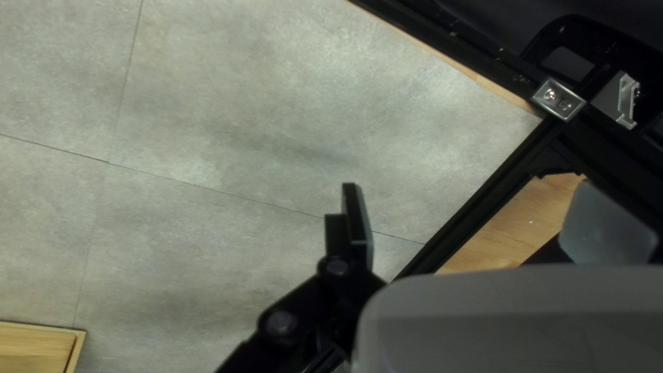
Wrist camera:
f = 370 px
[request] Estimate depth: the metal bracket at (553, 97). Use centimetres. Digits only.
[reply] 28.7
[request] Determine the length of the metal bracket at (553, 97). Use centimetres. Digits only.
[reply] 3.4
